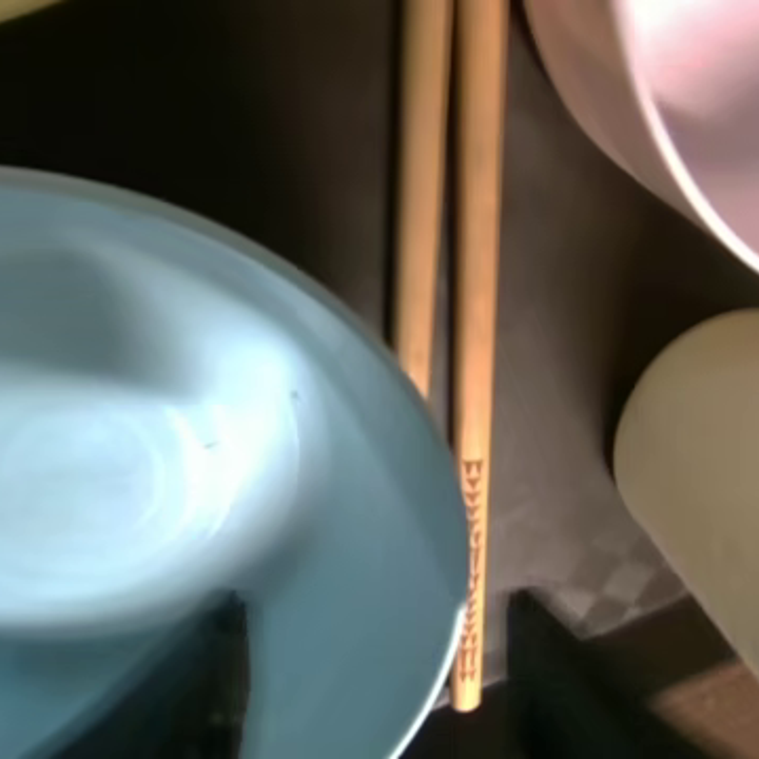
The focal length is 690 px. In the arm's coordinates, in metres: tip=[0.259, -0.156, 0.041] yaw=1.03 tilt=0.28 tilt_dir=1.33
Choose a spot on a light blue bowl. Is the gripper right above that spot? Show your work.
Light blue bowl: at (53, 422)
Spot straight below the gripper: (318, 503)
Offset right in the image ≈ -0.043 m
Offset up in the image ≈ 0.016 m
Image right, in the arm's axes = (cos(yaw), sin(yaw)) = (cos(1.03), sin(1.03)) = (0.515, 0.857)
Image up, in the arm's axes = (-sin(yaw), cos(yaw)) = (-0.857, 0.515)
Move = offset right × image right + offset up × image up = -0.043 × (0.515, 0.857) + 0.016 × (-0.857, 0.515) = (-0.036, -0.029) m
Goal = tip + move = (0.259, -0.156) + (-0.036, -0.029) = (0.223, -0.185) m
Distance to move = √((-0.036)² + (-0.029)²) = 0.046 m
Lined up (within 0.02 m)? 0.046 ≥ 0.02, so no
